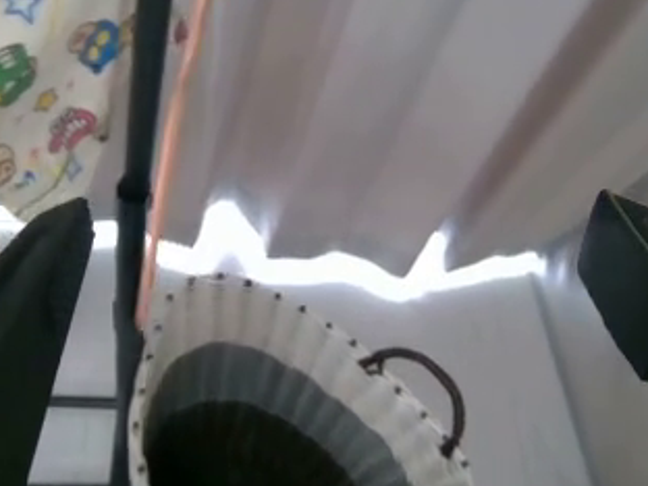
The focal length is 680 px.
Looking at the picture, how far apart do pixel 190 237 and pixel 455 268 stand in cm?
56.1

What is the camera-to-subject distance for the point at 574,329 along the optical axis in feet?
4.467

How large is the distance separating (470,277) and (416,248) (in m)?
0.138

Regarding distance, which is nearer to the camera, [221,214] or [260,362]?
[260,362]

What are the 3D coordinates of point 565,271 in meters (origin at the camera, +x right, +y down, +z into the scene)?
(0.494, 0.056, 1.403)

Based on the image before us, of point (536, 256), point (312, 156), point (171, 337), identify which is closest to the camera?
point (171, 337)

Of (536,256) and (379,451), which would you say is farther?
(536,256)

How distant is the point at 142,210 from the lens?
20.15 inches

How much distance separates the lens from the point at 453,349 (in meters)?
1.349

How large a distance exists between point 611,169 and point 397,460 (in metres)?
0.675

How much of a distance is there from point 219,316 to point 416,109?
1.448ft

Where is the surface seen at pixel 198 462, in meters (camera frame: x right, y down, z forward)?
(-0.190, 0.330, 1.011)

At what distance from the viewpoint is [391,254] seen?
1.419m

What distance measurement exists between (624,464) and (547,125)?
619mm

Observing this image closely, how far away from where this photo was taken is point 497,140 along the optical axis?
3.648 feet

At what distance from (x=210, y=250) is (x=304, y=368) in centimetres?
46.8

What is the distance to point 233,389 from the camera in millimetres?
968

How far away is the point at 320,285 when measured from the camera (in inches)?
52.33

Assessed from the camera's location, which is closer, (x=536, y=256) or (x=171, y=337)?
(x=171, y=337)

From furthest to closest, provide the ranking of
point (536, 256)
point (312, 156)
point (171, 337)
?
point (536, 256)
point (312, 156)
point (171, 337)

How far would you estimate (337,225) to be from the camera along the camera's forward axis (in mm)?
1313

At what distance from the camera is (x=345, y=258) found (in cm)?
137.3

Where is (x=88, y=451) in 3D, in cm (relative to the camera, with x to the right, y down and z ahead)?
(-38.5, 34.0, 108.1)
